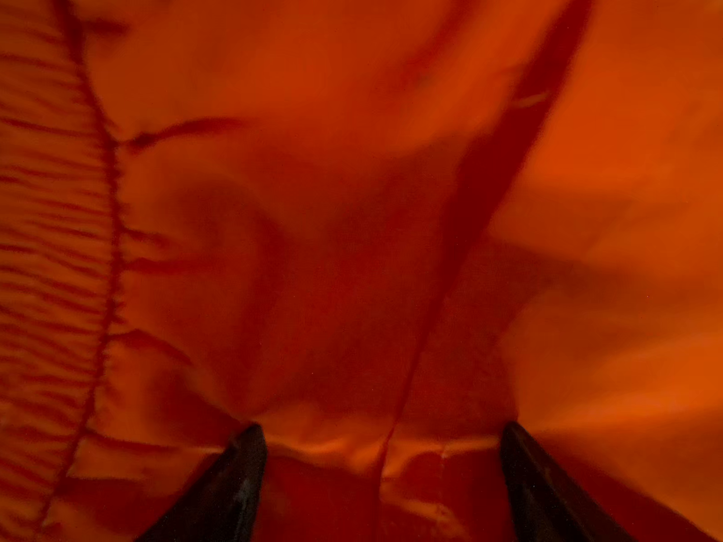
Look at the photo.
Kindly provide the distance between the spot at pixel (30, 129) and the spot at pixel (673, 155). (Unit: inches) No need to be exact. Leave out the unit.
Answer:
6
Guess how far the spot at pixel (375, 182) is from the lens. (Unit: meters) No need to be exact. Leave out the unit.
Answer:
0.08
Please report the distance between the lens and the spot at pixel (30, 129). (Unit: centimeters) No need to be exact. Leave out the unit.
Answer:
8
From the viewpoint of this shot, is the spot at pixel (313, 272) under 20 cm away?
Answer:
Yes
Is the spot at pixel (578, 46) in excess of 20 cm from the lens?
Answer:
No
